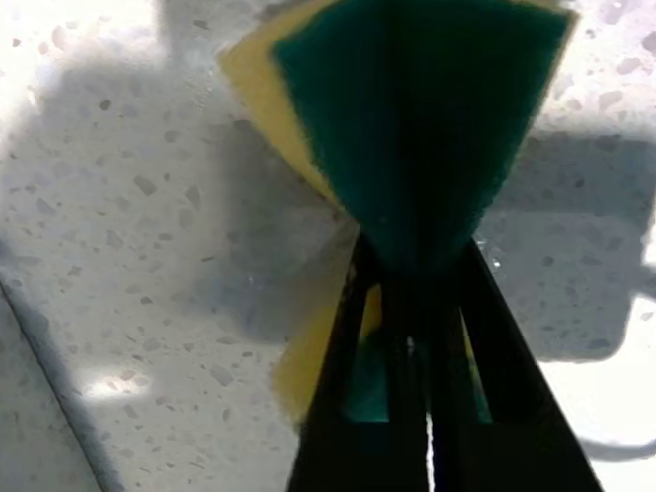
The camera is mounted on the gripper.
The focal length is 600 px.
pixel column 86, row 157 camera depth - 143 mm
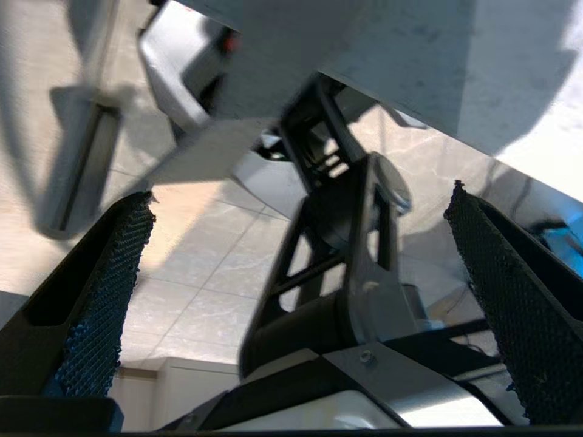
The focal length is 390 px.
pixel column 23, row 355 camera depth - 67 mm
